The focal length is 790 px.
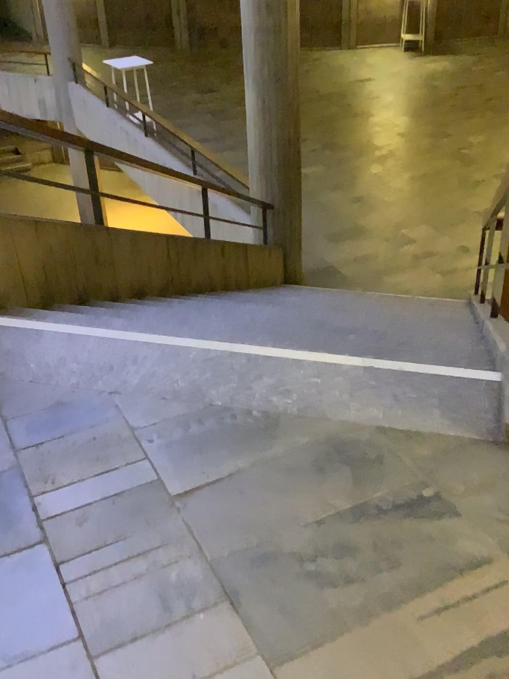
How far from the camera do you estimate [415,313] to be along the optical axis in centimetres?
380

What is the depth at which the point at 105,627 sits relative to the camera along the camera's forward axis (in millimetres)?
1646

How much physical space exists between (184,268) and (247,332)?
1790 millimetres

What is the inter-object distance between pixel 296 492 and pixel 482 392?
680 mm

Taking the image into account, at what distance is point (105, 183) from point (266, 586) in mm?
2971

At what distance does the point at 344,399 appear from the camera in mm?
2280

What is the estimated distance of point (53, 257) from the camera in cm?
354

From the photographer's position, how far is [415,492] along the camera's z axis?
1952 mm

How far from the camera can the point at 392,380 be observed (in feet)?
7.69

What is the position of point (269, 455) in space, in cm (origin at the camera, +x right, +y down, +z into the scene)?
(4, 31, 210)

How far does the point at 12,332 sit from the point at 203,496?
109 centimetres

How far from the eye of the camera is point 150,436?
2.18 meters

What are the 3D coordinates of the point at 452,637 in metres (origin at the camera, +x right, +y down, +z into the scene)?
(0.40, 0.60, 1.59)

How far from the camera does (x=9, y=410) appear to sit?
2310 millimetres

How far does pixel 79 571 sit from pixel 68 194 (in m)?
2.31

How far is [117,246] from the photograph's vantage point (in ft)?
13.6

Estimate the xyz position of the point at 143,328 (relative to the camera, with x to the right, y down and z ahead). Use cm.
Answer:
(-40, -4, 286)
